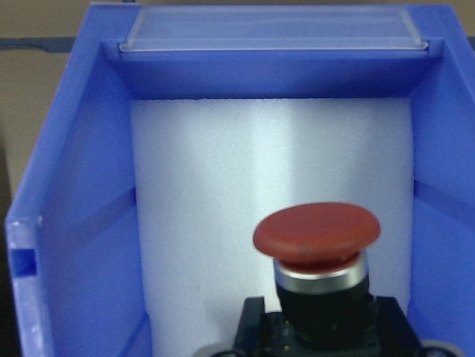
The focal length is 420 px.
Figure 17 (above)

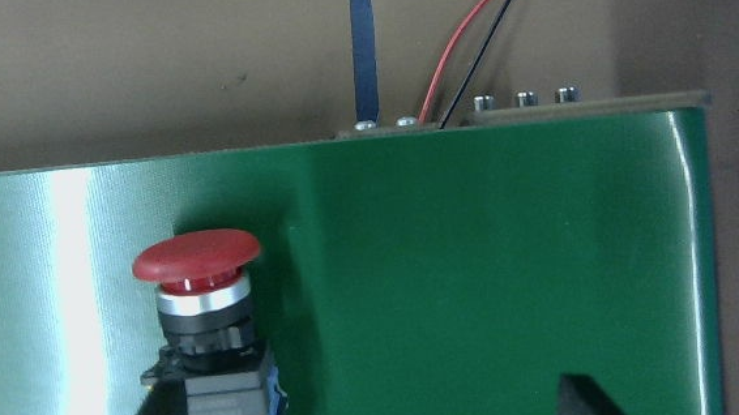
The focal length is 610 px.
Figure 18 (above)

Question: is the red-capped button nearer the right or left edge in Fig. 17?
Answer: right

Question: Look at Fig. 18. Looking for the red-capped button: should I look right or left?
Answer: left

